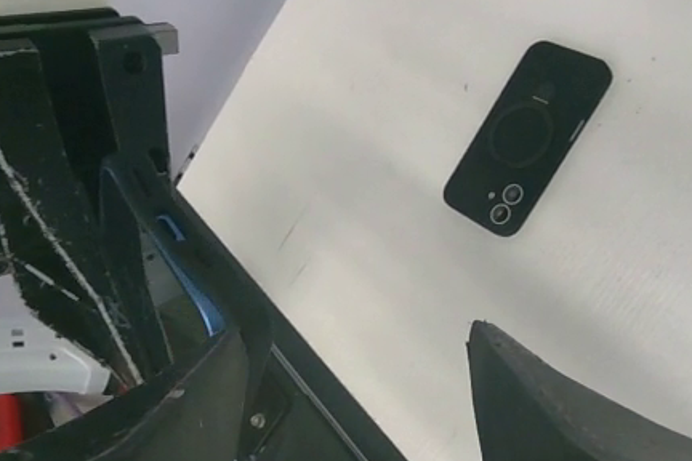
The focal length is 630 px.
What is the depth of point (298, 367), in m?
0.584
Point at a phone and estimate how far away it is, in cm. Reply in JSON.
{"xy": [558, 85], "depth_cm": 47.2}
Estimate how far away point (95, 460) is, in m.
0.071
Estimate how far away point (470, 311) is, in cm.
48.7
